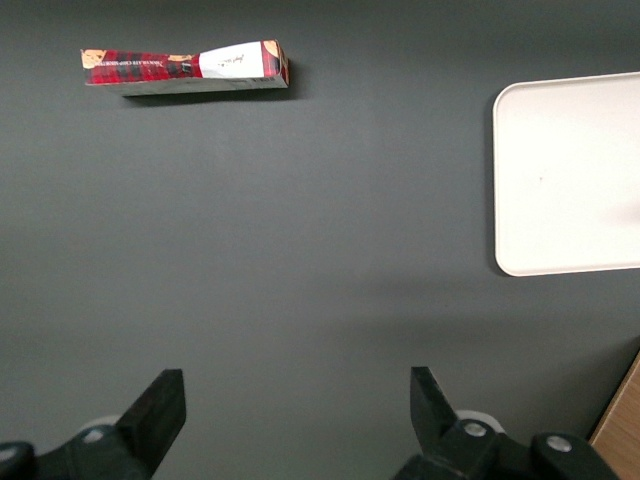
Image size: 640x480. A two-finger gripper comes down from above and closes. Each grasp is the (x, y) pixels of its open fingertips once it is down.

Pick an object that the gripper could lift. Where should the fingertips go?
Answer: [[191, 51], [196, 94]]

